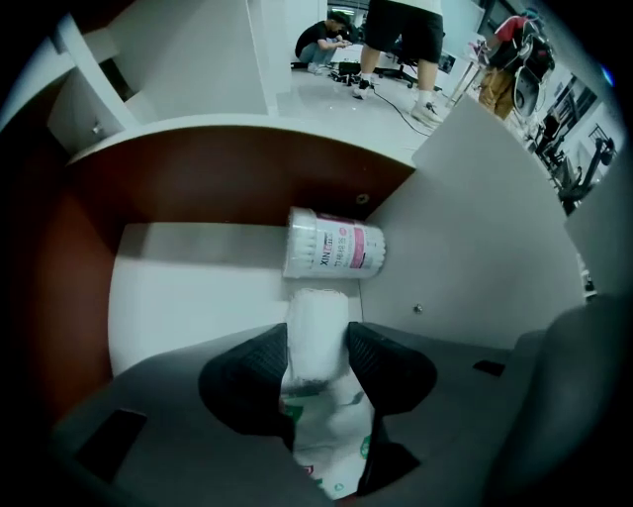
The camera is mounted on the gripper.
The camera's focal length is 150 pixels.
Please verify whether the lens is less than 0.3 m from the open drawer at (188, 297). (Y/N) Y
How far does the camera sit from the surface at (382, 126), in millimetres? 759 mm
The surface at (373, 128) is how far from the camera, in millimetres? 744 mm
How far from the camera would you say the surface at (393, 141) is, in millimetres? 704 mm
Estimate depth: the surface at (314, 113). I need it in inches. 31.5 in
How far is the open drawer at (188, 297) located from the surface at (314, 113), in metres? 1.197 m
